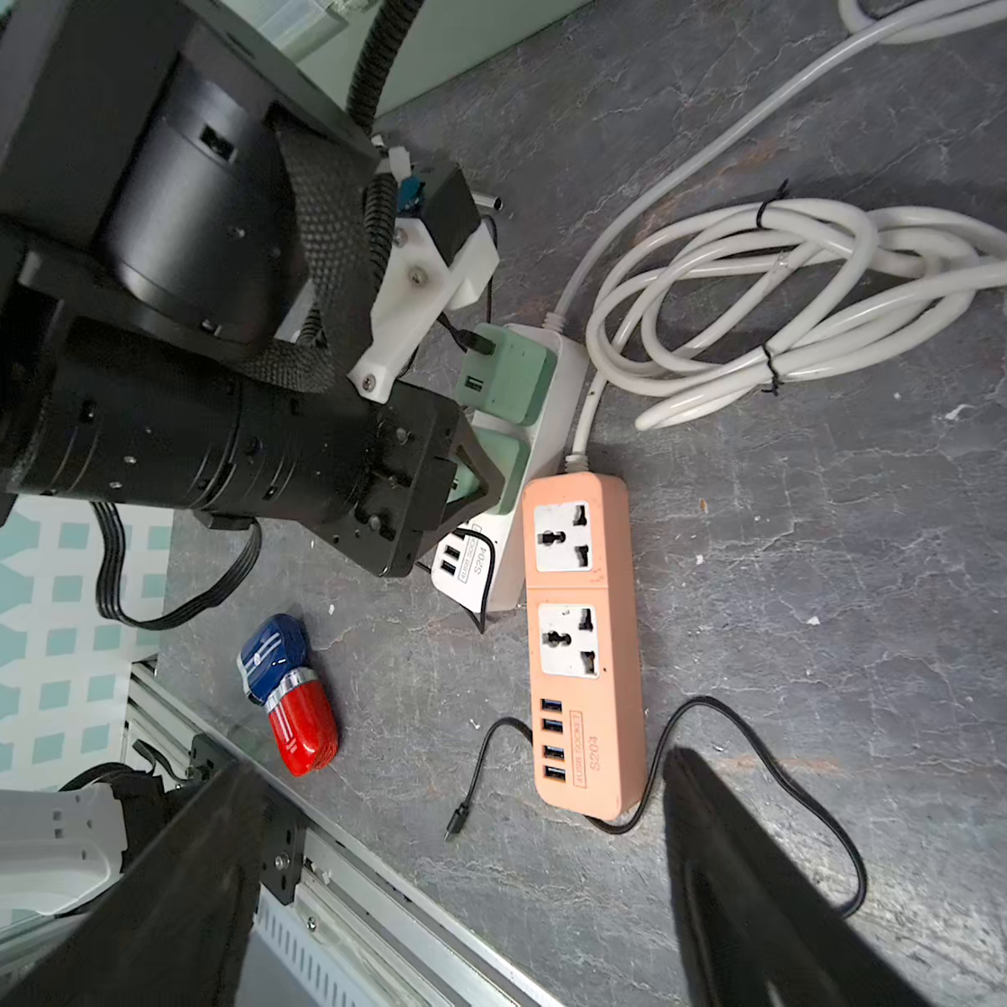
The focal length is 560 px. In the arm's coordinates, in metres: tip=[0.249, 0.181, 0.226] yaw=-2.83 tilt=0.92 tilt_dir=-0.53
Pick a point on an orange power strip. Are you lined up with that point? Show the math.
Orange power strip: pixel (583, 647)
Spot straight below the gripper: (458, 809)
Offset right in the image ≈ -0.079 m (as if seen from straight overhead; perspective puts the point's pixel right of the landing spot)
Offset up in the image ≈ 0.010 m
Image right, in the arm's axes = (cos(yaw), sin(yaw)) = (cos(-2.83), sin(-2.83)) = (-0.952, -0.307)
Image up, in the arm's axes = (-sin(yaw), cos(yaw)) = (0.307, -0.952)
Move = offset right * image right + offset up * image up = -0.079 * (-0.952, -0.307) + 0.010 * (0.307, -0.952) = (0.078, 0.015) m
Target = tip + move = (0.249, 0.181) + (0.078, 0.015) = (0.327, 0.196) m
Length of the move = sqrt(0.078^2 + 0.015^2) = 0.079 m
Lined up (within 0.02 m)? 0.079 >= 0.02, so no
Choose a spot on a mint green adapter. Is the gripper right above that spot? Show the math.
Mint green adapter: pixel (511, 449)
Spot straight below the gripper: (458, 809)
Offset right in the image ≈ -0.109 m (as if seen from straight overhead; perspective puts the point's pixel right of the landing spot)
Offset up in the image ≈ 0.106 m
Image right, in the arm's axes = (cos(yaw), sin(yaw)) = (cos(-2.83), sin(-2.83)) = (-0.952, -0.307)
Image up, in the arm's axes = (-sin(yaw), cos(yaw)) = (0.307, -0.952)
Move = offset right * image right + offset up * image up = -0.109 * (-0.952, -0.307) + 0.106 * (0.307, -0.952) = (0.136, -0.067) m
Target = tip + move = (0.249, 0.181) + (0.136, -0.067) = (0.385, 0.114) m
Length of the move = sqrt(0.136^2 + (-0.067)^2) = 0.152 m
Lined up (within 0.02 m)? 0.152 >= 0.02, so no
